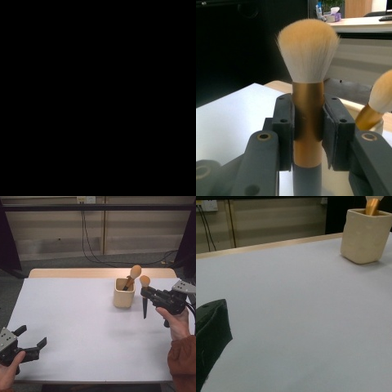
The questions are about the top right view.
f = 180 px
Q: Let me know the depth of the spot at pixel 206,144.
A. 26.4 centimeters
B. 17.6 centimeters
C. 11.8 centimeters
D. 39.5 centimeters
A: D
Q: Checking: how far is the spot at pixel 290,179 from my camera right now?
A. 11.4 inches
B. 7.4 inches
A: A
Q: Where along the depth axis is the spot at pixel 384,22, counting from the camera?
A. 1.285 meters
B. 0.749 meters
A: A
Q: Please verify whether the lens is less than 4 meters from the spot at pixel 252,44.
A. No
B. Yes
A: B
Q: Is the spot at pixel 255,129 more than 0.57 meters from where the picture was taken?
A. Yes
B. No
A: B
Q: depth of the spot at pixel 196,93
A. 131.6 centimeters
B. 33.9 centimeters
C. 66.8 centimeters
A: A
